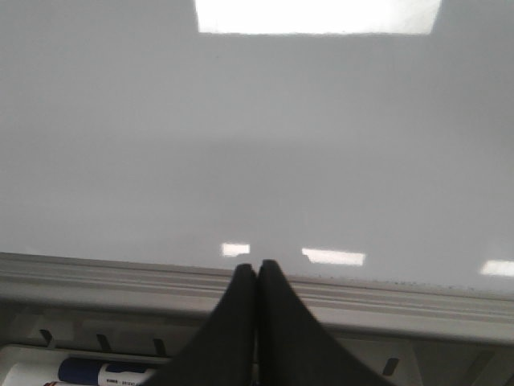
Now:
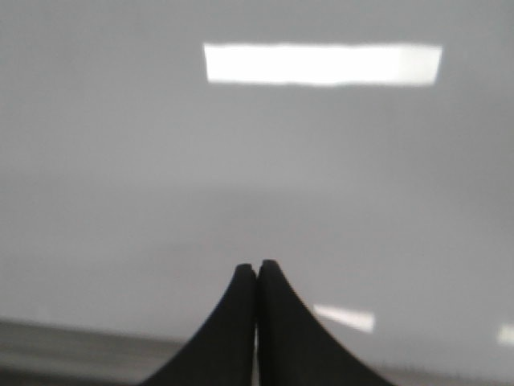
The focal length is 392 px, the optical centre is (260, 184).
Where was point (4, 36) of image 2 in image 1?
out of view
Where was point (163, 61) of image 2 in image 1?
out of view
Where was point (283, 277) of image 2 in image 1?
on the gripper
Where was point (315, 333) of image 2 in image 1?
on the gripper
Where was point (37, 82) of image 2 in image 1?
out of view
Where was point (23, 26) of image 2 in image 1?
out of view
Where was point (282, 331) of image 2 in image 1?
on the gripper
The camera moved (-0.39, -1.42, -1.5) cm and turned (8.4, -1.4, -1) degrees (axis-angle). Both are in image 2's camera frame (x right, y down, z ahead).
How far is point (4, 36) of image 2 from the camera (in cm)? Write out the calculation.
Match in image 1: out of view, so can't triangulate
Estimated depth ≈ 22.1 cm
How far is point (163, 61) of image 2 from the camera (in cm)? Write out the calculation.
Match in image 1: out of view, so can't triangulate
Estimated depth ≈ 21.6 cm
